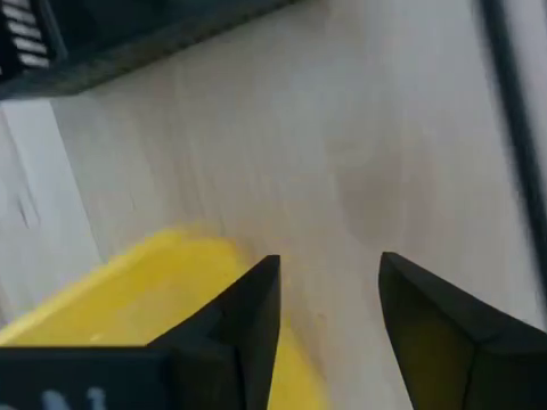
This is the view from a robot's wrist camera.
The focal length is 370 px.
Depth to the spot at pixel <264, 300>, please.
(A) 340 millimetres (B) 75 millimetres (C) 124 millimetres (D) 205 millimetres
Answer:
B
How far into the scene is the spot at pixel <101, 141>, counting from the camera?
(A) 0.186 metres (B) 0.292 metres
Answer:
A
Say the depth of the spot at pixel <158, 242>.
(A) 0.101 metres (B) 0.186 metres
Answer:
B
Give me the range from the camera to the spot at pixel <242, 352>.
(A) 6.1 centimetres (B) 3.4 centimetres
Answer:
A
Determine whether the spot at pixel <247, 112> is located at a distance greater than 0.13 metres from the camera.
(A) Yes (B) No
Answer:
A
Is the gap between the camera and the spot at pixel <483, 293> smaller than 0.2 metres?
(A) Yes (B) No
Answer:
A
